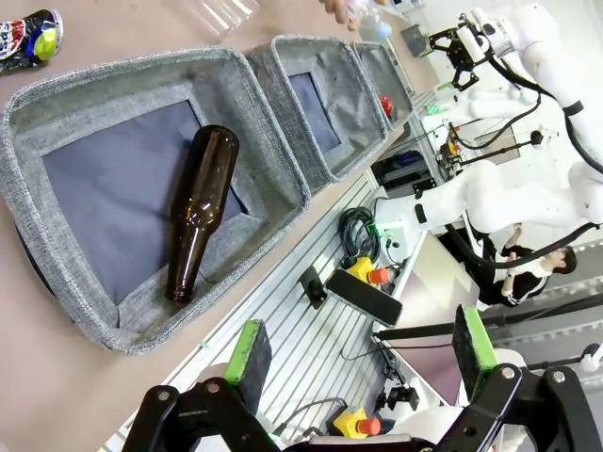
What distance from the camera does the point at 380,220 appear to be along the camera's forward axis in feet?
3.227

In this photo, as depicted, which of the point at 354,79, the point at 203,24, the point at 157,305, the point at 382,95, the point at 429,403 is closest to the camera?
the point at 157,305

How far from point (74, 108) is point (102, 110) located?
0.034 meters

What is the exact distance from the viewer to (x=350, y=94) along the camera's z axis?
638 mm

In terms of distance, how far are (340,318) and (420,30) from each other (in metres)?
1.967

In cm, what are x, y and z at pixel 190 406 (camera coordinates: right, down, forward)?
(-3.3, 5.2, 8.9)

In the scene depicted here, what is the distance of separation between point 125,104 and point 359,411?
708 millimetres

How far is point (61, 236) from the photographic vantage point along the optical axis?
244 mm

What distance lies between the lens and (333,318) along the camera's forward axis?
761mm

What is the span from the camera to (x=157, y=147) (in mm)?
346

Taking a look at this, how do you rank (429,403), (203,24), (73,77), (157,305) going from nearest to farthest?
(73,77)
(157,305)
(203,24)
(429,403)

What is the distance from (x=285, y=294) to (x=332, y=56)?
0.484 metres

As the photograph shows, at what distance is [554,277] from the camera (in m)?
2.761

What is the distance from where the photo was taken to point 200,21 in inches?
17.25

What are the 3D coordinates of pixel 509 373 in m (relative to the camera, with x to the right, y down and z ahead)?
(0.061, 0.042, 0.081)

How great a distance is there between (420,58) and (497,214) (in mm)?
1750

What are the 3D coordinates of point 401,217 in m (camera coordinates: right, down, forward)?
(0.285, -0.038, 0.946)

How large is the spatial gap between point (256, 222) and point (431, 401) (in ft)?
2.465

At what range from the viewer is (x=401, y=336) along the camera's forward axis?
66.7cm

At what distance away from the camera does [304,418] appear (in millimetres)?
606

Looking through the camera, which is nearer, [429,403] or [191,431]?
[191,431]

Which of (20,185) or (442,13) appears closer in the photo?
(20,185)

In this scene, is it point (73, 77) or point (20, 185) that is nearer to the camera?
point (20, 185)
